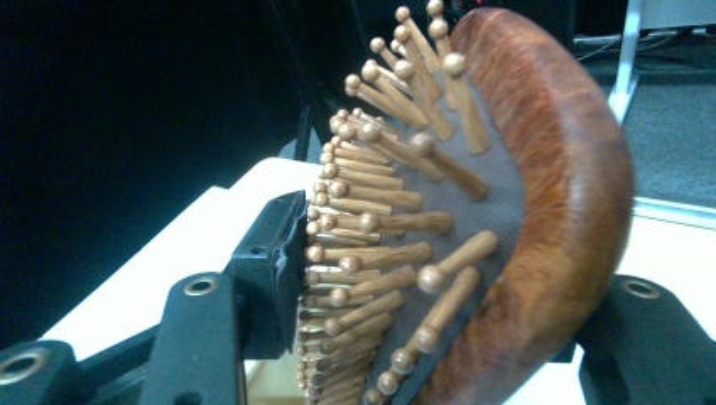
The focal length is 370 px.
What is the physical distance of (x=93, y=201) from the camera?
0.947 metres

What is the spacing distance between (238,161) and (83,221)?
1.635ft

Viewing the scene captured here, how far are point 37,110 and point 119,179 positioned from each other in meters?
0.232

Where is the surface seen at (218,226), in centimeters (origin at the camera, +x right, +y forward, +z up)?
(-16.1, 42.9, -2.8)

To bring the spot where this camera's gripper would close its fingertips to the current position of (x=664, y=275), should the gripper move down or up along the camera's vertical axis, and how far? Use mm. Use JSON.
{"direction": "down", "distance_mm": 43}

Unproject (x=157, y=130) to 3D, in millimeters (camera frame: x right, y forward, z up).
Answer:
(-572, 1050, 209)

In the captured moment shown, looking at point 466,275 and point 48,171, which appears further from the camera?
point 48,171

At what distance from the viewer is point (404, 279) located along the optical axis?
0.302 ft

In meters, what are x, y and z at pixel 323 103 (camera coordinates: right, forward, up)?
(-0.128, 1.424, 0.387)

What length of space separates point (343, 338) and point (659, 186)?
126.2cm

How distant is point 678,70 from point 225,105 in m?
1.625

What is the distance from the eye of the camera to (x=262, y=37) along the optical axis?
50.82 inches

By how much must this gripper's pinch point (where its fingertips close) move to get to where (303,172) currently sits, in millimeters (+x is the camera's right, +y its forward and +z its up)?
(-79, 373, 48)

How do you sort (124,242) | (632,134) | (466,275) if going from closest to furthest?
(466,275)
(124,242)
(632,134)

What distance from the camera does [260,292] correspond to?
0.083 metres

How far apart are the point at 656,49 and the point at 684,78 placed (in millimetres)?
227

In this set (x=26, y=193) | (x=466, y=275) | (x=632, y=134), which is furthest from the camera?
(x=632, y=134)

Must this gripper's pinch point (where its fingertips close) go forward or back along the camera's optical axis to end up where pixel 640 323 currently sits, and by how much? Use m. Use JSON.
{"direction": "back", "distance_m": 0.049}

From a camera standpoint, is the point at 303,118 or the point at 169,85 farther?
the point at 303,118

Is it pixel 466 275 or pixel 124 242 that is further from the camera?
pixel 124 242

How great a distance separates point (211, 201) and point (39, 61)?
69.0 centimetres

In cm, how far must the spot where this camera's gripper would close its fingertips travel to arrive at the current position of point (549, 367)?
17.4

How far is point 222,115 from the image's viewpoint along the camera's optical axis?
1209mm

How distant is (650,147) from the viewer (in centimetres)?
112.7

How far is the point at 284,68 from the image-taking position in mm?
1361

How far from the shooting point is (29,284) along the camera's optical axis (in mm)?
872

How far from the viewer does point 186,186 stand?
114.3 centimetres
